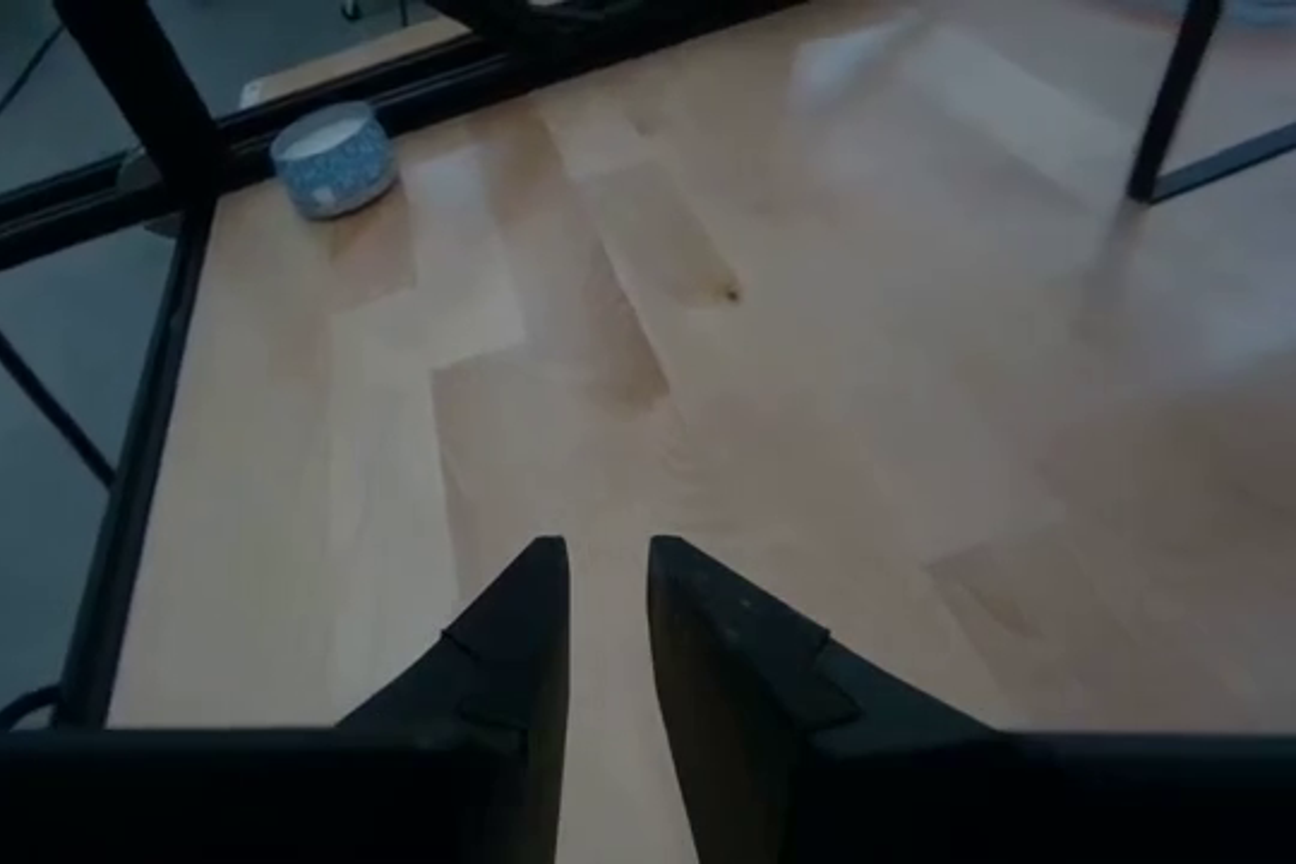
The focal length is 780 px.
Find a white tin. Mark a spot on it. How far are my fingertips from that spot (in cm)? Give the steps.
Where the fingertips would meet: at (610, 566), depth ≈ 10.9 cm
White tin: at (332, 157), depth ≈ 40.7 cm
Forward = object depth − fingertip depth = 40.7 − 10.9 = 29.8 cm
Right of the fingertips ≈ -11.6 cm
Down from the fingertips ≈ -16.3 cm
Distance = √(forward² + right² + down²) = √(29.8² + (-11.6)² + (-16.3)²) = 35.9 cm
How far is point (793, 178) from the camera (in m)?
0.350
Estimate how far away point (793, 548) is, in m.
0.226
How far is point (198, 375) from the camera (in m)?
0.363
